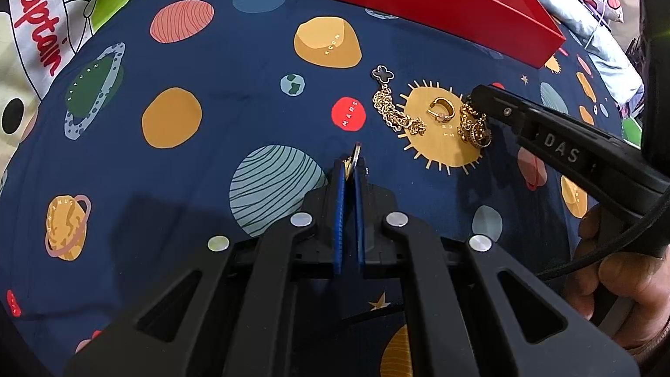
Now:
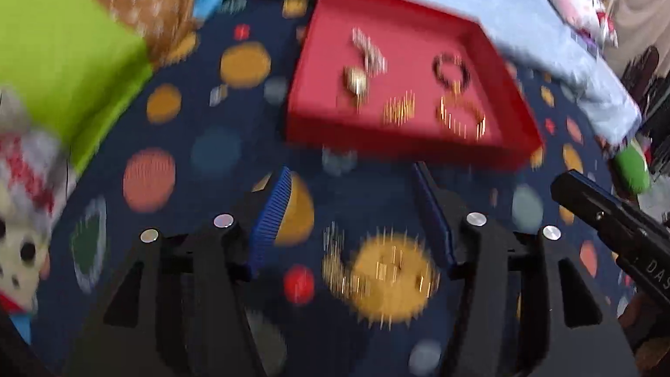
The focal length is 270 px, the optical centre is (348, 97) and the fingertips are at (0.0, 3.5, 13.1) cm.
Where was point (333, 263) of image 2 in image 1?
[384, 99]
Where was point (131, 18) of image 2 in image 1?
out of view
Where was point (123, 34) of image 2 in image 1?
out of view
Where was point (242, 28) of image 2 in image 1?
out of view
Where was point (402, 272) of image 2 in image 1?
[453, 122]
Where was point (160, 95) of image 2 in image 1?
out of view
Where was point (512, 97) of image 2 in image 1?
[530, 3]
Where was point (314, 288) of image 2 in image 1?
[364, 119]
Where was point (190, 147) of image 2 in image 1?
out of view
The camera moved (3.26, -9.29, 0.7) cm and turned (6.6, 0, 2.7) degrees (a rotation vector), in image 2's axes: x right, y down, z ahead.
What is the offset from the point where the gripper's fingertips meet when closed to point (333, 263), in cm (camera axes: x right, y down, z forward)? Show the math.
Match in image 1: (384, 99)
Lens distortion: too large to triangulate
Depth by eye ≈ 15.5 cm
Right of the camera ≈ -1.0 cm
Down from the camera ≈ 11.1 cm
From the fingertips = (right, down, depth) - fingertips = (-1.0, 11.1, 15.5) - (0.0, 3.5, 13.1) = (-1.0, 7.6, 2.4) cm
Between the fingers? no
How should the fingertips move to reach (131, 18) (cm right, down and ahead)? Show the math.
Match in image 1: out of view, so can't triangulate
Depth by eye ≈ 20.2 cm
Right of the camera ≈ -22.5 cm
Down from the camera ≈ -8.2 cm
From the fingertips = (right, down, depth) - fingertips = (-22.5, -8.2, 20.2) - (0.0, 3.5, 13.1) = (-22.5, -11.7, 7.1) cm
Between the fingers? no
